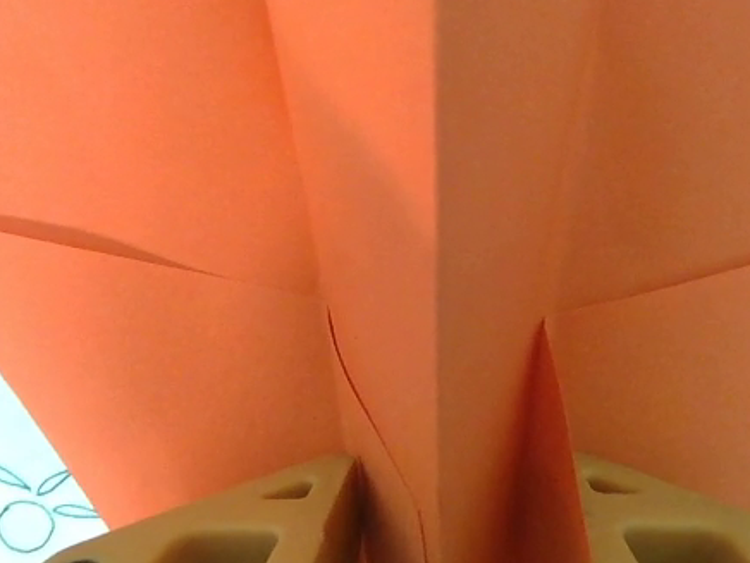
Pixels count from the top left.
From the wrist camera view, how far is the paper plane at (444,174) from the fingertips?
5.1 cm
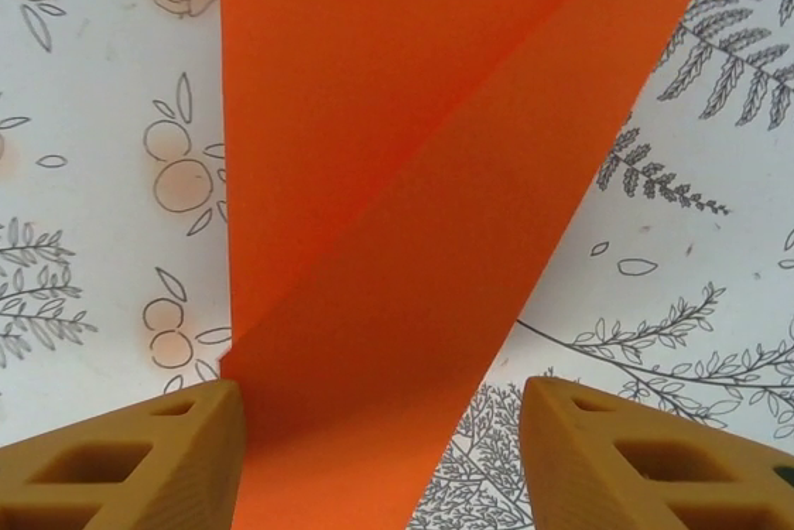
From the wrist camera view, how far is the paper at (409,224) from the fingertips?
3.2 cm
